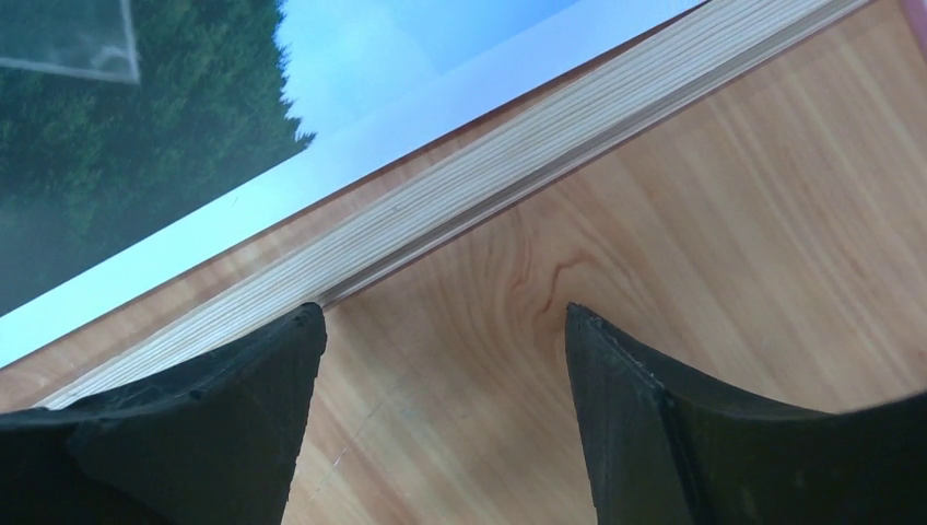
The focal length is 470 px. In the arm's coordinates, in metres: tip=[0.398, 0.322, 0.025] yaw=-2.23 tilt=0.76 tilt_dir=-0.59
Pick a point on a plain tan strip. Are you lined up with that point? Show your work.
Plain tan strip: at (735, 32)
Going straight down, the gripper lands at: (442, 311)
Error right in the image ≈ 0.086 m
Error up in the image ≈ 0.083 m
Image right, in the arm's axes = (cos(yaw), sin(yaw)) = (cos(-2.23), sin(-2.23)) = (-0.612, -0.790)
Image up, in the arm's axes = (-sin(yaw), cos(yaw)) = (0.790, -0.612)
Move = error right · image right + error up · image up = 0.086 · (-0.612, -0.790) + 0.083 · (0.790, -0.612) = (0.013, -0.119) m
New position = tip + move = (0.398, 0.322) + (0.013, -0.119) = (0.411, 0.203) m
Distance to move = √(0.013² + (-0.119)²) = 0.120 m
Lined up (within 0.02 m)? 0.120 ≥ 0.02, so no
